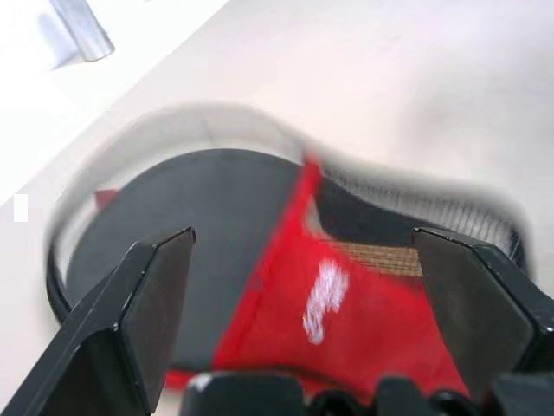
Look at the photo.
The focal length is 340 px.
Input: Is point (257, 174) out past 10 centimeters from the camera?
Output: yes
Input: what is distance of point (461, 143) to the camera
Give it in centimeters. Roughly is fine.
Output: about 25 centimeters
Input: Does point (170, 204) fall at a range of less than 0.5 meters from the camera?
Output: yes
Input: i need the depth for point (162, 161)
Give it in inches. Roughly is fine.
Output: about 12 inches
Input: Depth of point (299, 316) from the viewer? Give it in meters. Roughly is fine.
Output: about 0.19 meters
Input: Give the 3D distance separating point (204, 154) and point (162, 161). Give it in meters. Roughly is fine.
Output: about 0.04 meters
